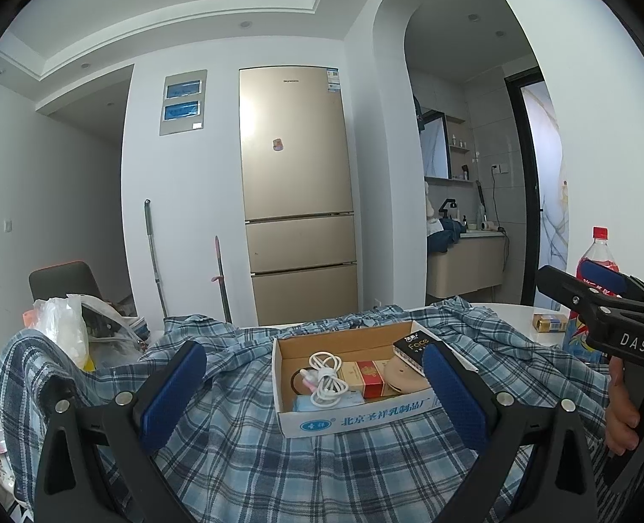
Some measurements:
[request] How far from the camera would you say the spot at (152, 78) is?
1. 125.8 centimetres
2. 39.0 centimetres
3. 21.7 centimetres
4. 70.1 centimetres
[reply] 1
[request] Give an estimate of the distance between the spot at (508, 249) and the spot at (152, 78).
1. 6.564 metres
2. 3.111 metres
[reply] 2
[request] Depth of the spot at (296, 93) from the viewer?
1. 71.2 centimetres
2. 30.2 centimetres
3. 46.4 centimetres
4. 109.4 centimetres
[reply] 4
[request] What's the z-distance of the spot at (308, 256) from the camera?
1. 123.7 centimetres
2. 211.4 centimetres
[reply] 1
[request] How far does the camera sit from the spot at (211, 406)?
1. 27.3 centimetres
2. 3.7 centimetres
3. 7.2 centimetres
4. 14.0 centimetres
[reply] 1
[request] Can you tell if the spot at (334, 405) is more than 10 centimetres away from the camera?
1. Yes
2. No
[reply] 1
